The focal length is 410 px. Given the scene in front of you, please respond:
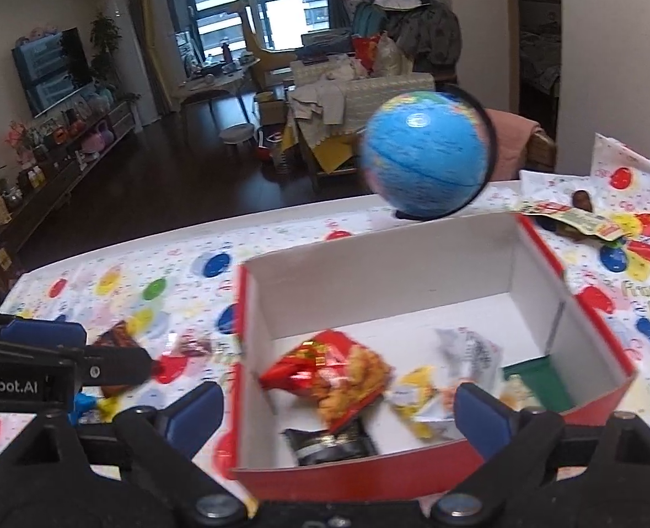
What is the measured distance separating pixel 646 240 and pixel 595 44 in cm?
64.2

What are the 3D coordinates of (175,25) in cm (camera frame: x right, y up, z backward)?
(-181.2, 289.9, -413.3)

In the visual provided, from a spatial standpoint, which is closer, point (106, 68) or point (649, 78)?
point (649, 78)

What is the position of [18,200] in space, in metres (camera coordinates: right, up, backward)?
(-2.216, 0.501, -2.345)

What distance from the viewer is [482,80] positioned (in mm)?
1905

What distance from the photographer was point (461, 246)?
1.316ft

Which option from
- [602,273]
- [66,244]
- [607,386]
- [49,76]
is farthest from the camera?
[49,76]

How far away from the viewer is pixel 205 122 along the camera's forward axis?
3.837 meters

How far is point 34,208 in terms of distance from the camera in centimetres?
242.2

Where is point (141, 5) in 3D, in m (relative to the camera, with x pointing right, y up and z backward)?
(-2.120, 3.014, -3.713)

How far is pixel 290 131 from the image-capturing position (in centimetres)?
210.2

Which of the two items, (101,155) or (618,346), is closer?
(618,346)

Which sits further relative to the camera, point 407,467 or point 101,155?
point 101,155

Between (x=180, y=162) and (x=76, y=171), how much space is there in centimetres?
97.4

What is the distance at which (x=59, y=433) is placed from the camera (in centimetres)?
6.9

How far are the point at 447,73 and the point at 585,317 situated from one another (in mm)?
1915

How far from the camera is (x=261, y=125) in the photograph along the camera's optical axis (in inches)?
121.81

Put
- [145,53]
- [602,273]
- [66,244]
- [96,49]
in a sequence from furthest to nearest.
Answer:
[145,53]
[96,49]
[66,244]
[602,273]

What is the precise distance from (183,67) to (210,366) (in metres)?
4.978

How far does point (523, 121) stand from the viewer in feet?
2.493

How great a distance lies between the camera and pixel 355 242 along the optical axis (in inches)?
15.31

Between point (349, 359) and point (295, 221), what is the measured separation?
342 millimetres

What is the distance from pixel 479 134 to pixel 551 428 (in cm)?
37.6
